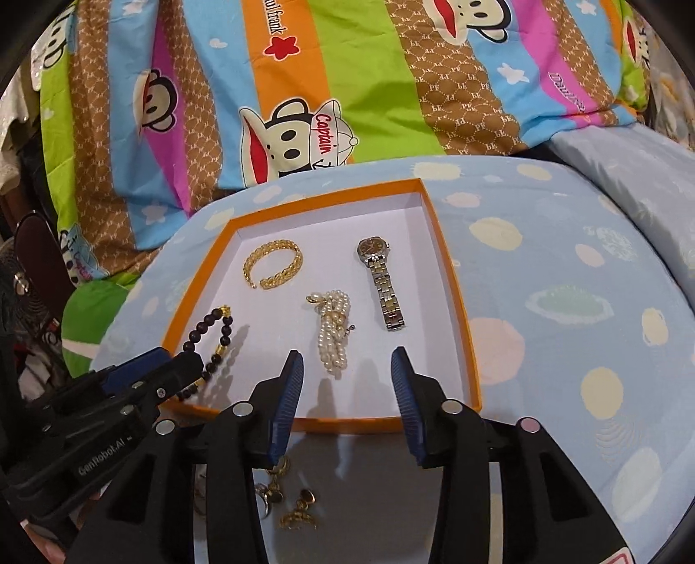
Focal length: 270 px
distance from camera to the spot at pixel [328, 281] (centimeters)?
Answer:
21.0cm
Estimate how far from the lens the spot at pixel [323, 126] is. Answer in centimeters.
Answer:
40.8cm
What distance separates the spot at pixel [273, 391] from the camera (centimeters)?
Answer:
8.5cm
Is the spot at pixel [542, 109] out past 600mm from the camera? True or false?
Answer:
false
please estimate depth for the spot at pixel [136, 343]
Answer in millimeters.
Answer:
223mm
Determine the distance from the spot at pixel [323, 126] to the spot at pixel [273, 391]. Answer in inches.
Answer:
18.0in
